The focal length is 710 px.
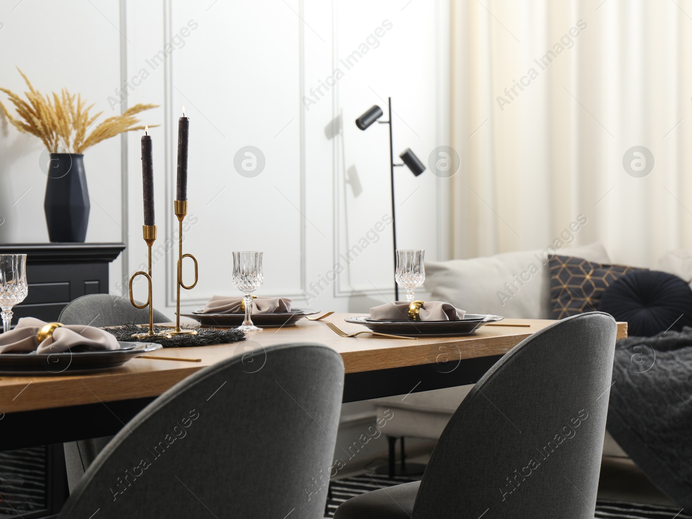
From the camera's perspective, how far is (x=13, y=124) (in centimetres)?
222

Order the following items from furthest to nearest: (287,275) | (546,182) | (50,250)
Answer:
(546,182) → (287,275) → (50,250)

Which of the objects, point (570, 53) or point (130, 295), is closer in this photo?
point (130, 295)

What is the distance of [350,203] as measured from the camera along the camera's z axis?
3.46 meters

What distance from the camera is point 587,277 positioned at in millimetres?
3152

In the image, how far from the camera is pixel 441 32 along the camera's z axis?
4030mm

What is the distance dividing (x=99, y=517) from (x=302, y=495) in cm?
21

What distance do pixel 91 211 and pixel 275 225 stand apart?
0.85 m

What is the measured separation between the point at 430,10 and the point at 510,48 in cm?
50

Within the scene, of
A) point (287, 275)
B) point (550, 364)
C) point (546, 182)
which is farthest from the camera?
point (546, 182)

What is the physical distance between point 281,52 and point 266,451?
2703 mm

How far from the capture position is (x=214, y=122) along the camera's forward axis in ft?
9.51

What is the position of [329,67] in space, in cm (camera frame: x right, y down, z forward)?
(-8, -91, 337)

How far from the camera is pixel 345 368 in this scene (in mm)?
1044

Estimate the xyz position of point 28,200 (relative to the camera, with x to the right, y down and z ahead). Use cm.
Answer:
(-105, -19, 234)

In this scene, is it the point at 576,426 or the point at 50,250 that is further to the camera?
the point at 50,250

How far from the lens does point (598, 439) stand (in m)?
1.15

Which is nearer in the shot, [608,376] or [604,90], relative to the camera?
[608,376]

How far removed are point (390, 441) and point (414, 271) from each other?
158 cm

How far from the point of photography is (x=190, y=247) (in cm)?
280

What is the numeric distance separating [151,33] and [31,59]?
50cm

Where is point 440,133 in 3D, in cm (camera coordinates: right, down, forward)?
(54, -72, 401)

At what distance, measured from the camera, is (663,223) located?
3398 millimetres
